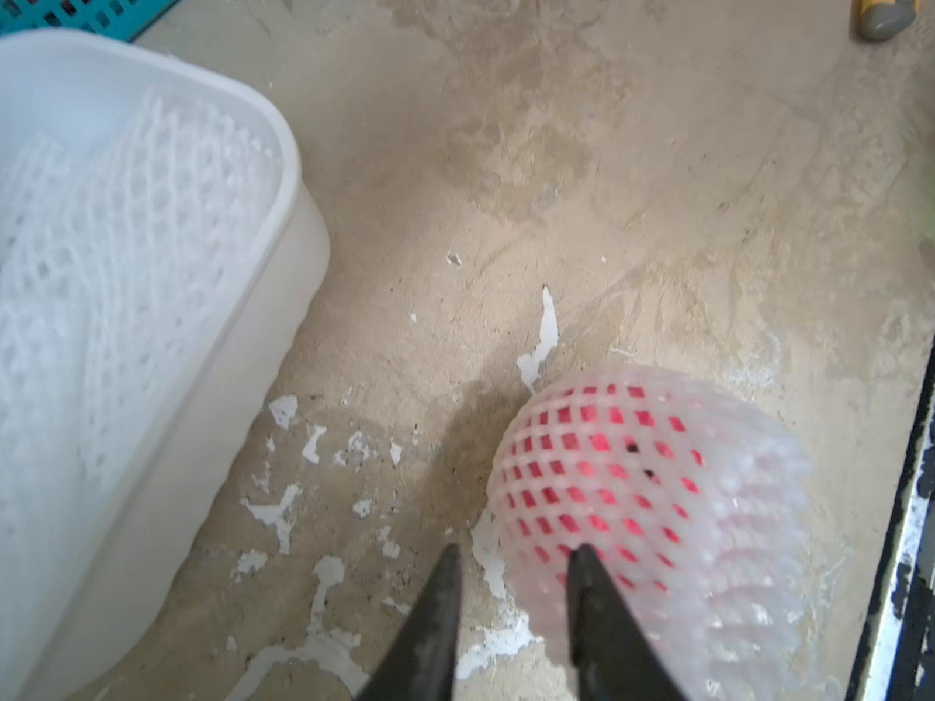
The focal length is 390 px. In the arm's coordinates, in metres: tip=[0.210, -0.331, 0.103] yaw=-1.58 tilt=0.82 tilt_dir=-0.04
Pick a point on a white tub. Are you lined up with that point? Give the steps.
White tub: pixel (62, 83)
Where the gripper would land if lowered vertically: (511, 534)
Offset right in the picture: about -0.206 m
Offset up in the picture: about 0.181 m
Picture right, in the arm's axes = (cos(yaw), sin(yaw)) = (cos(-1.58), sin(-1.58)) = (-0.009, -1.000)
Picture up, in the arm's axes = (-sin(yaw), cos(yaw)) = (1.000, -0.009)
Move = offset right * picture right + offset up * picture up = -0.206 * (-0.009, -1.000) + 0.181 * (1.000, -0.009) = (0.183, 0.204) m
Goal = tip + move = (0.210, -0.331) + (0.183, 0.204) = (0.393, -0.127) m
Length of the move = sqrt(0.183^2 + 0.204^2) = 0.274 m
Lined up (within 0.02 m)? 0.274 >= 0.02, so no
